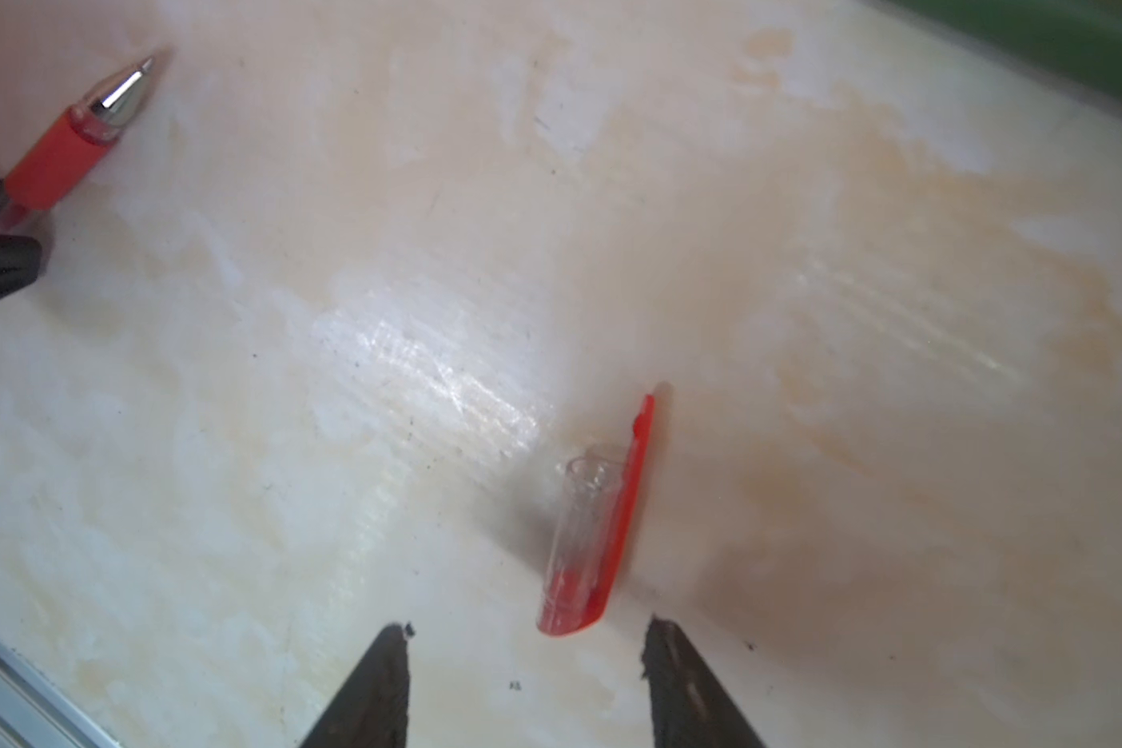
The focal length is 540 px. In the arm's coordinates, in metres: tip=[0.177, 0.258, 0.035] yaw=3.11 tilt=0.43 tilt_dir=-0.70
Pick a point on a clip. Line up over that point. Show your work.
Clip: pixel (589, 538)
Spot straight below the gripper: (551, 584)
Error right in the picture ~ 0.008 m
Error up in the picture ~ 0.010 m
Picture right, in the arm's axes = (cos(yaw), sin(yaw)) = (cos(3.11), sin(3.11)) = (-1.000, 0.032)
Picture up, in the arm's axes = (-sin(yaw), cos(yaw)) = (-0.032, -1.000)
Move = error right * picture right + error up * picture up = 0.008 * (-1.000, 0.032) + 0.010 * (-0.032, -1.000) = (-0.008, -0.010) m
New position = tip + move = (0.177, 0.258) + (-0.008, -0.010) = (0.169, 0.248) m
Distance to move = sqrt((-0.008)**2 + (-0.010)**2) = 0.013 m
Lined up before moving (within 0.02 m)? 0.013 < 0.02, so yes
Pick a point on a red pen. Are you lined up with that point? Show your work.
Red pen: pixel (57, 152)
Spot straight below the gripper: (551, 584)
Error right in the picture ~ -0.122 m
Error up in the picture ~ 0.084 m
Picture right, in the arm's axes = (cos(yaw), sin(yaw)) = (cos(3.11), sin(3.11)) = (-1.000, 0.032)
Picture up, in the arm's axes = (-sin(yaw), cos(yaw)) = (-0.032, -1.000)
Move = error right * picture right + error up * picture up = -0.122 * (-1.000, 0.032) + 0.084 * (-0.032, -1.000) = (0.119, -0.088) m
New position = tip + move = (0.177, 0.258) + (0.119, -0.088) = (0.296, 0.170) m
Distance to move = sqrt(0.119**2 + (-0.088)**2) = 0.148 m
Lined up (within 0.02 m)? 0.148 >= 0.02, so no
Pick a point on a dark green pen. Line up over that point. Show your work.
Dark green pen: pixel (1080, 30)
Spot straight below the gripper: (551, 584)
Error right in the picture ~ 0.069 m
Error up in the picture ~ 0.091 m
Picture right, in the arm's axes = (cos(yaw), sin(yaw)) = (cos(3.11), sin(3.11)) = (-1.000, 0.032)
Picture up, in the arm's axes = (-sin(yaw), cos(yaw)) = (-0.032, -1.000)
Move = error right * picture right + error up * picture up = 0.069 * (-1.000, 0.032) + 0.091 * (-0.032, -1.000) = (-0.072, -0.089) m
New position = tip + move = (0.177, 0.258) + (-0.072, -0.089) = (0.105, 0.169) m
Distance to move = sqrt((-0.072)**2 + (-0.089)**2) = 0.114 m
Lined up before moving (within 0.02 m)? 0.114 >= 0.02, so no
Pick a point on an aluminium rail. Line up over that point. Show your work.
Aluminium rail: pixel (0, 687)
Spot straight below the gripper: (551, 584)
Error right in the picture ~ -0.218 m
Error up in the picture ~ -0.093 m
Picture right, in the arm's axes = (cos(yaw), sin(yaw)) = (cos(3.11), sin(3.11)) = (-1.000, 0.032)
Picture up, in the arm's axes = (-sin(yaw), cos(yaw)) = (-0.032, -1.000)
Move = error right * picture right + error up * picture up = -0.218 * (-1.000, 0.032) + (-0.093) * (-0.032, -1.000) = (0.221, 0.086) m
New position = tip + move = (0.177, 0.258) + (0.221, 0.086) = (0.398, 0.344) m
Distance to move = sqrt(0.221**2 + 0.086**2) = 0.237 m
Lined up before moving (within 0.02 m)? 0.237 >= 0.02, so no
